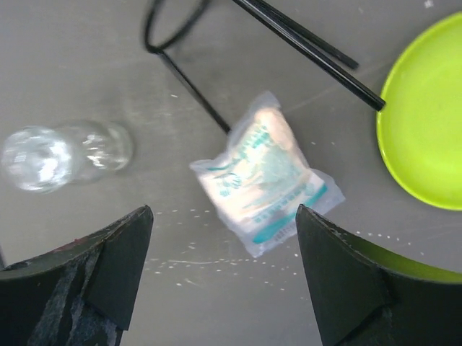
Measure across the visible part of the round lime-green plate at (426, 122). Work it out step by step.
Real size: about 12.5 cm
Opposite edges: (419, 35), (419, 199)
Size in the image = 199 - 35 = 164 px
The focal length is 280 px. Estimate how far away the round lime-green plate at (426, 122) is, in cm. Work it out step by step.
Distance from the camera = focal length * real size / size in the image = 280 * 12.5 / 164 = 21.3 cm
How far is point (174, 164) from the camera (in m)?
0.243
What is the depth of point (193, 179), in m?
0.245
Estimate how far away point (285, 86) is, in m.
0.229
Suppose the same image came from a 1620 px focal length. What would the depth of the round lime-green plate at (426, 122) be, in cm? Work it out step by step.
Distance from the camera = focal length * real size / size in the image = 1620 * 12.5 / 164 = 123.5 cm
